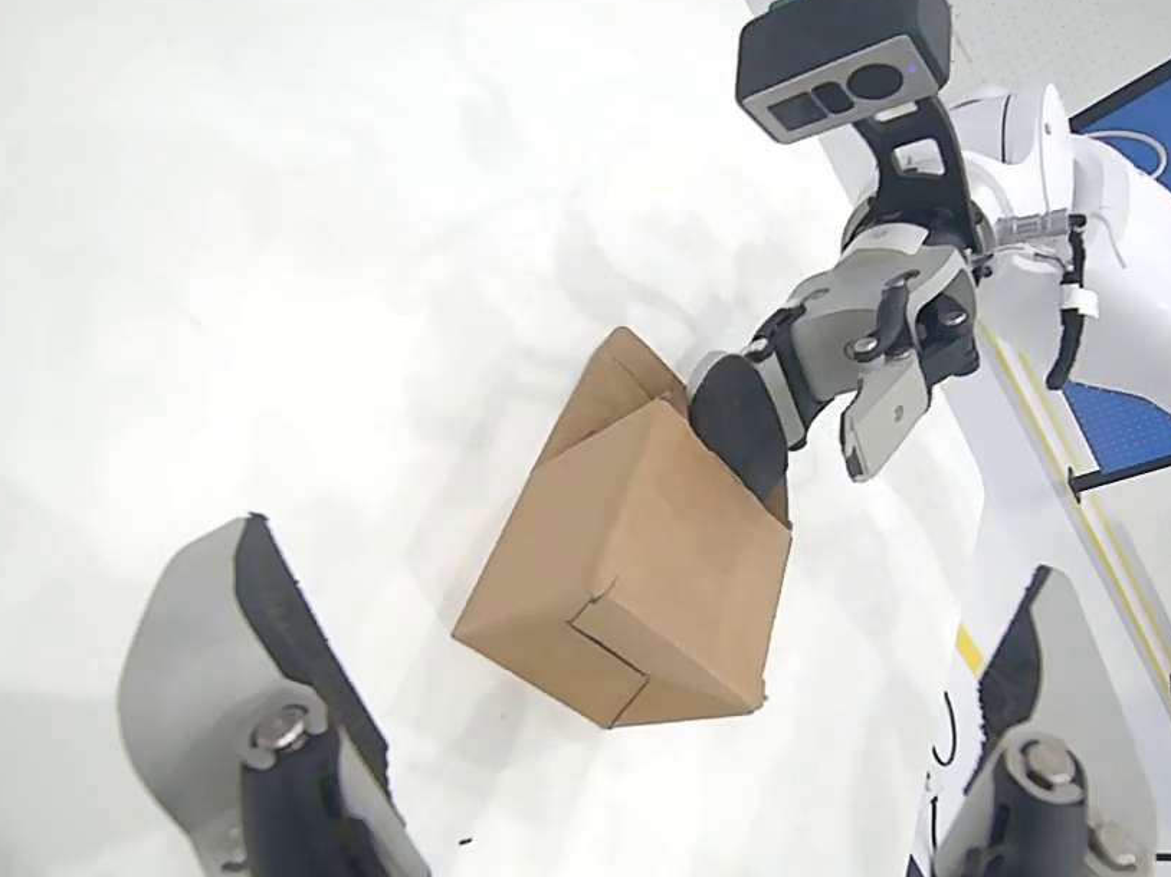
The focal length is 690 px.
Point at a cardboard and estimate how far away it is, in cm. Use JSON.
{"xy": [633, 577], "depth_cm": 21.5}
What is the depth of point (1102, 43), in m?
2.20
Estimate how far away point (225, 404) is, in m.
0.21
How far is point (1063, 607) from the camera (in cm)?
10.8
